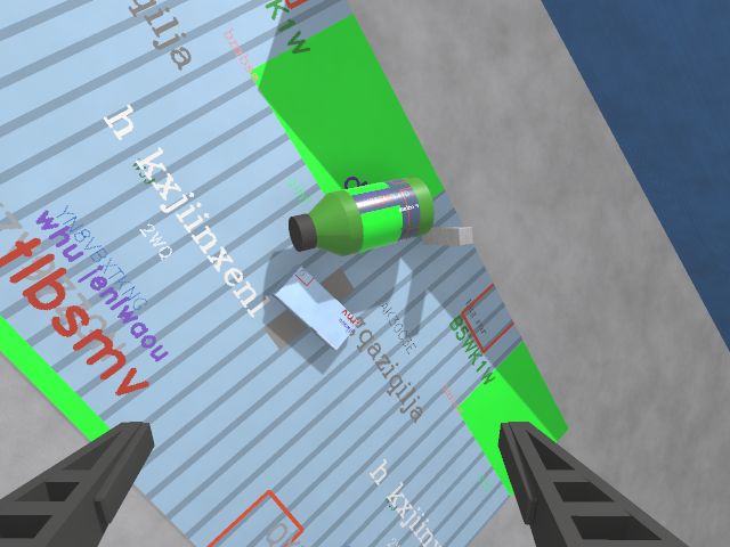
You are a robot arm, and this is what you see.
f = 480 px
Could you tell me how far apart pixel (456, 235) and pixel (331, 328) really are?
about 142 millimetres

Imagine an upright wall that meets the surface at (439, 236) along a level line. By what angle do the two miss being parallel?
about 0°

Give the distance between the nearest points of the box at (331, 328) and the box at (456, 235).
about 106 millimetres

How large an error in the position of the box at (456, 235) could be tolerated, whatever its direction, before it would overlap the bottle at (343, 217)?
about 19 millimetres

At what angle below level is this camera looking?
about 62°

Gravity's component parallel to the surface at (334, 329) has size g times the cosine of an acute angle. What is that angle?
about 90°

